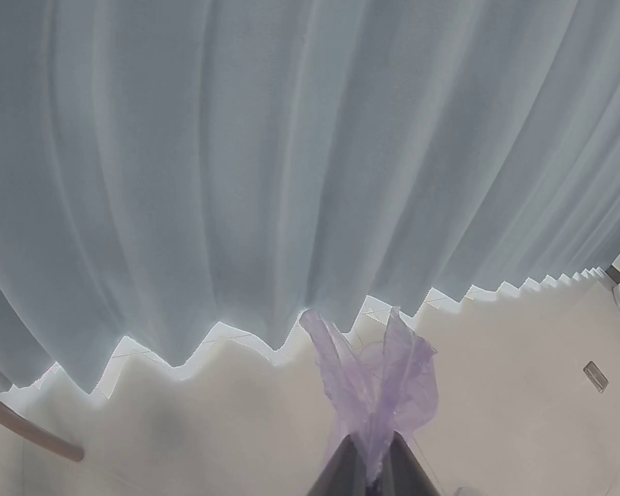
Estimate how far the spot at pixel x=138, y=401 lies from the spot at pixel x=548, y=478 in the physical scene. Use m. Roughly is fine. distance from the spot at pixel x=548, y=478 to the spot at pixel x=138, y=401 is roughly 0.90m
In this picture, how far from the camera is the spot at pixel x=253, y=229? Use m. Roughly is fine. Relative to the camera, the spot at pixel x=253, y=229 sits at a depth of 0.39m.
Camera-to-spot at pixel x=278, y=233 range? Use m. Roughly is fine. Measured from the camera, the spot at pixel x=278, y=233 is 0.37m away.
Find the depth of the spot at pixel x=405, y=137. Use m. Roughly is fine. The spot at pixel x=405, y=137 sits 0.33m from the camera.
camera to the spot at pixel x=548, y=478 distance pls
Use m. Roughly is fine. From the lens, the spot at pixel x=548, y=478 is about 0.29m away.
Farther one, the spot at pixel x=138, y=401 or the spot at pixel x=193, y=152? Of the spot at pixel x=138, y=401 and the spot at pixel x=193, y=152, the more remote from the camera is the spot at pixel x=138, y=401.
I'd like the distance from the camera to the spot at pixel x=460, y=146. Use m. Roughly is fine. Along the camera's viewing axis, the spot at pixel x=460, y=146 is 0.41m out.
